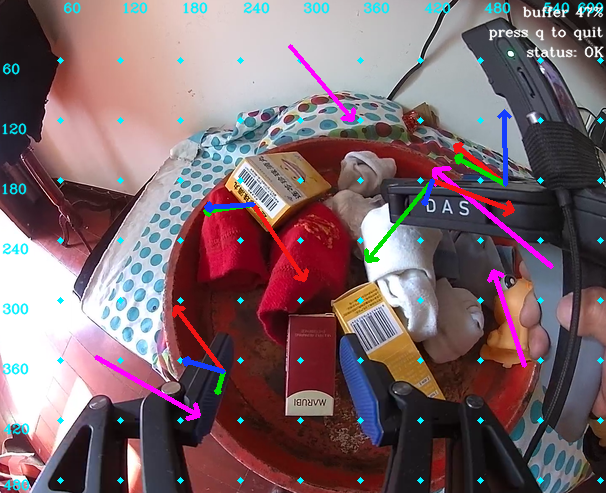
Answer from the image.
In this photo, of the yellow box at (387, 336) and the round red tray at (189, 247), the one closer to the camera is the yellow box.
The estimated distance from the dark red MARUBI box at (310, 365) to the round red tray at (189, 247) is 12 cm.
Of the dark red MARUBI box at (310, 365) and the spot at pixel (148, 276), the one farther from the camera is the spot at pixel (148, 276).
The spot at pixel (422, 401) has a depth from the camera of 6 cm.
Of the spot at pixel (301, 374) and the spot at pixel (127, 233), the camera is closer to the spot at pixel (301, 374).
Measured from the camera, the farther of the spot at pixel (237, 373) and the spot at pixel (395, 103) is the spot at pixel (395, 103).
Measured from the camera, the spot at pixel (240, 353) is 17 cm away.
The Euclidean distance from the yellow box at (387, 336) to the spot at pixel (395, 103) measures 40 cm.
